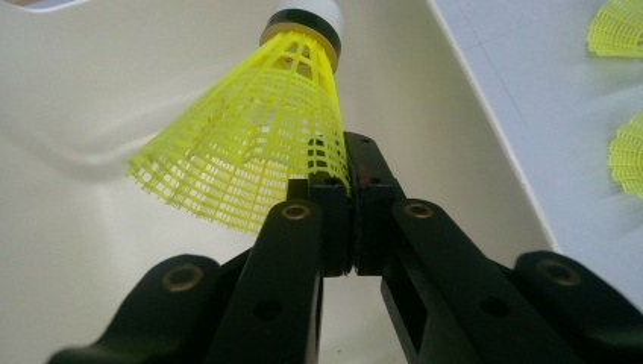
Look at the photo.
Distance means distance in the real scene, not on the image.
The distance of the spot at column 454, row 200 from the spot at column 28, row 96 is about 26.2 cm.
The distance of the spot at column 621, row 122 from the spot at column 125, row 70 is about 34.6 cm.
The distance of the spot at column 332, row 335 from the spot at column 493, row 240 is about 12.7 cm.
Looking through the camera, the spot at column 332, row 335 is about 20.6 cm away.
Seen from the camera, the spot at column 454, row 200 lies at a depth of 23.0 cm.
